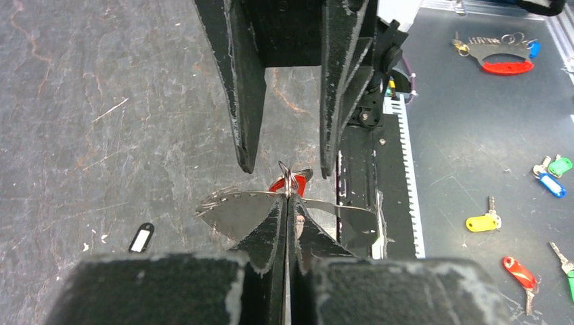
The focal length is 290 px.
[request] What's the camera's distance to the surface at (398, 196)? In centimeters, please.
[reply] 46.6 centimeters
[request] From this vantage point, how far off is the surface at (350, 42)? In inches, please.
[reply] 5.0 inches
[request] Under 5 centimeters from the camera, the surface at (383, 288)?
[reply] Yes
